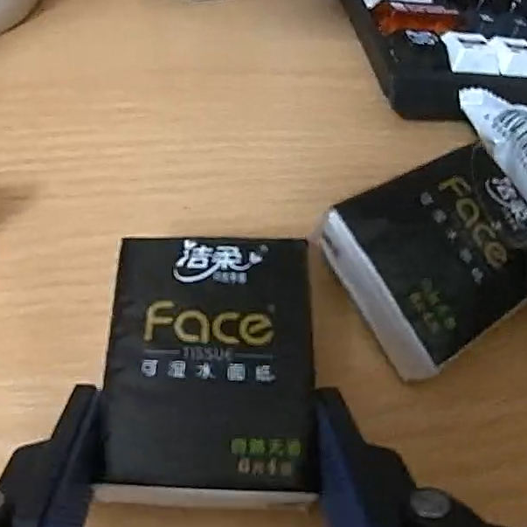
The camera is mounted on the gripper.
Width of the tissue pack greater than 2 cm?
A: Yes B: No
A

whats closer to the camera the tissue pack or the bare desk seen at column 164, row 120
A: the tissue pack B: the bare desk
A

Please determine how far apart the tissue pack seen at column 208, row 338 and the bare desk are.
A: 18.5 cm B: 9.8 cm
B

